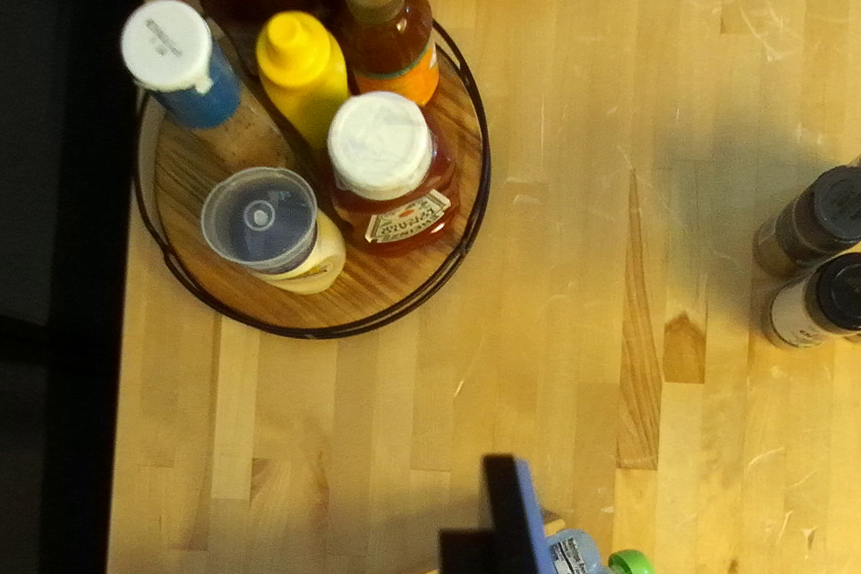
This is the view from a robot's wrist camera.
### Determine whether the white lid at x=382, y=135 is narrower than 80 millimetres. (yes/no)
yes

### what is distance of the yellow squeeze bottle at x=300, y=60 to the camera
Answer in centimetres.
48.2

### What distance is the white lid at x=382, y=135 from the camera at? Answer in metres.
0.469

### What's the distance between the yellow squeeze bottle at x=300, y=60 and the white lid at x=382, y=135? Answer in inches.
2.5

